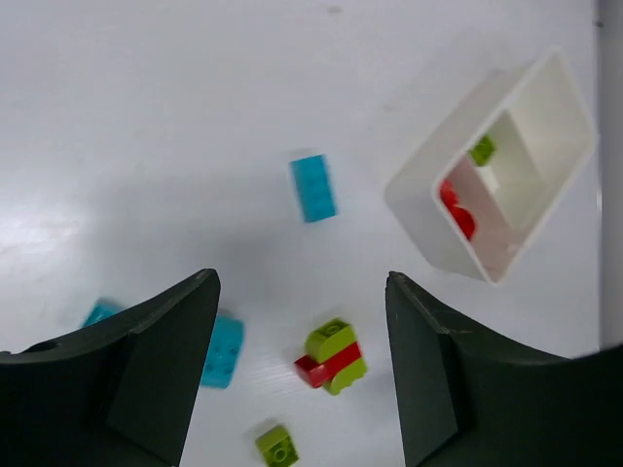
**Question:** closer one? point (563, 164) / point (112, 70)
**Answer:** point (112, 70)

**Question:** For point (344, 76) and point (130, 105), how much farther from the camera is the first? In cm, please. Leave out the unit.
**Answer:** 9.6

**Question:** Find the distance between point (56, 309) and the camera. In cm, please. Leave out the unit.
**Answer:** 29.8

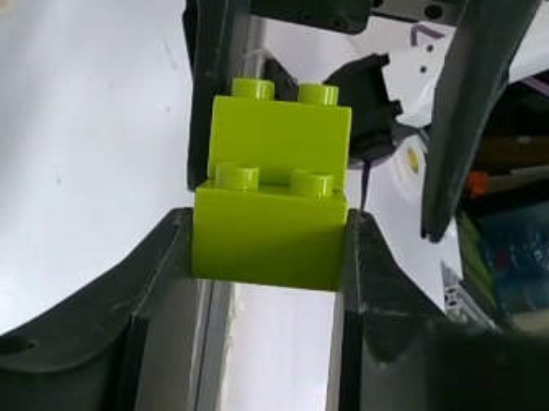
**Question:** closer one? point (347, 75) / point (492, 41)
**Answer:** point (492, 41)

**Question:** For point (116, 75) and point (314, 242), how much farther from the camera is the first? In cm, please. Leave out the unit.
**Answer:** 35.2

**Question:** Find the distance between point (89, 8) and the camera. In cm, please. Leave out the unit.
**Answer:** 47.9

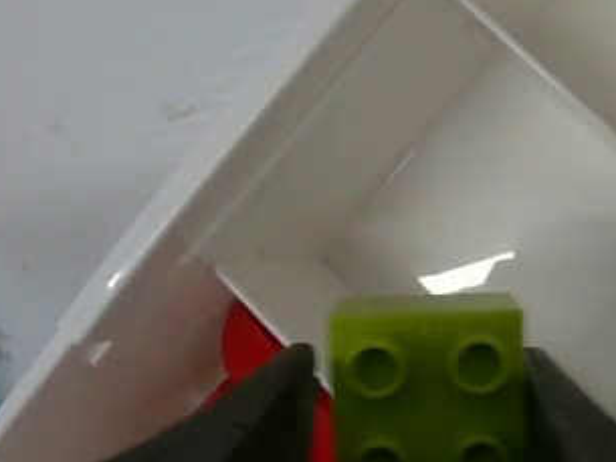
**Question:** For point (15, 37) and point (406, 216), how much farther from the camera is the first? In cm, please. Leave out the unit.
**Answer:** 5.6

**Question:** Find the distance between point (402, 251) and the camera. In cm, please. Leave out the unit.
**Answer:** 24.2

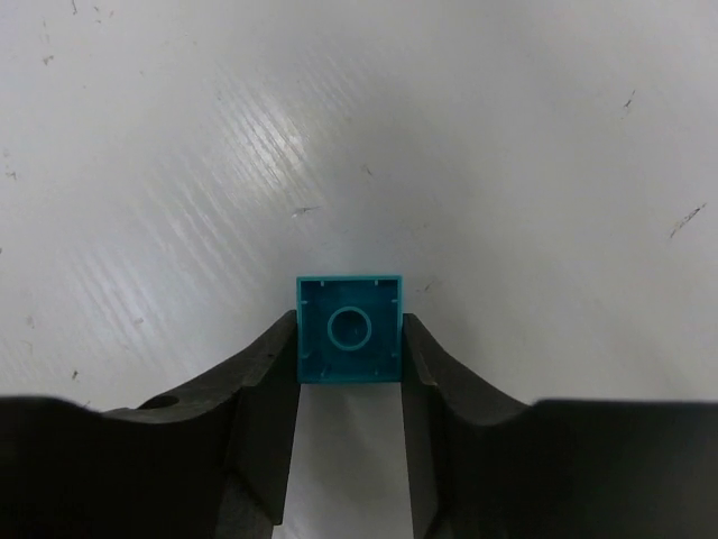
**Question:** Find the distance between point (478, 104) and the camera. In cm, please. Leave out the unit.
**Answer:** 15.5

